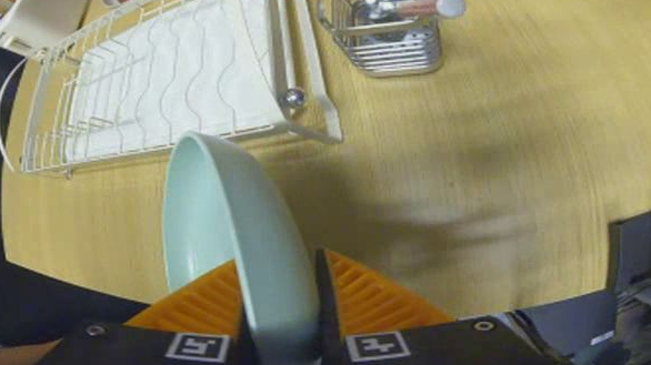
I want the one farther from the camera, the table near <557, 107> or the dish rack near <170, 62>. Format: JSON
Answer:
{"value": "dish rack"}
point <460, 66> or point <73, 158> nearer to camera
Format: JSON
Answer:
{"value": "point <460, 66>"}
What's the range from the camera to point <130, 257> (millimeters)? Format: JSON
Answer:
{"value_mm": 392}
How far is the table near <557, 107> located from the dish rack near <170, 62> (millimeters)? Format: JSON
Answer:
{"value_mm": 440}
